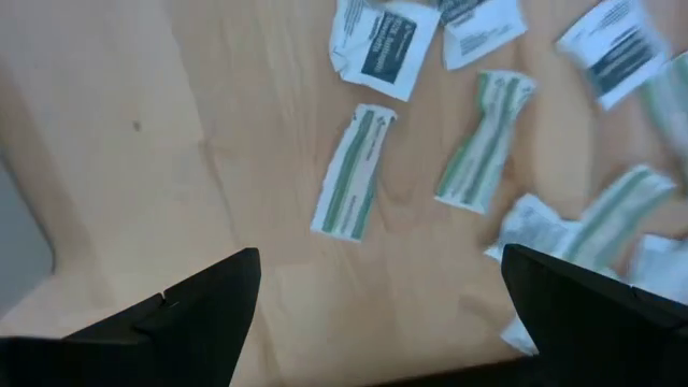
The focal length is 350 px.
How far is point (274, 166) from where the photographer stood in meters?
0.21

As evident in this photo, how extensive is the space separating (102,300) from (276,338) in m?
0.12

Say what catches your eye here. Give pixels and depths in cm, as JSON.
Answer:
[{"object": "green-striped strip", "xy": [353, 185], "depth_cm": 21.8}, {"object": "bare table", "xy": [161, 161], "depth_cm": 20.7}]

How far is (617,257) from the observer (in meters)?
0.24

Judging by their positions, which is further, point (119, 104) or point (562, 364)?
point (119, 104)

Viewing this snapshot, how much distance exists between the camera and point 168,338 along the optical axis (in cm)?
6.2

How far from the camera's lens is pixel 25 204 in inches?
8.22

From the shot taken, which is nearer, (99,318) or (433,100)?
(433,100)

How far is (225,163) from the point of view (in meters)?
0.21

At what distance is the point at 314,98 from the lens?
199 millimetres

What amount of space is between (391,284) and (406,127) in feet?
0.36

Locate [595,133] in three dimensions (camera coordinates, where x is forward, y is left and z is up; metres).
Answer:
(0.214, -0.154, 0.039)

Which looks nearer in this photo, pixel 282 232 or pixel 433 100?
pixel 433 100

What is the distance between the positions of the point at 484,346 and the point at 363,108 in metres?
0.20

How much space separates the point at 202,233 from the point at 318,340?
0.11 meters

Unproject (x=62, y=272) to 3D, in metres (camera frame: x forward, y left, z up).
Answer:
(0.228, 0.188, -0.050)

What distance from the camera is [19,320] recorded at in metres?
0.24

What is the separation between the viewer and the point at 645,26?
19.4 centimetres
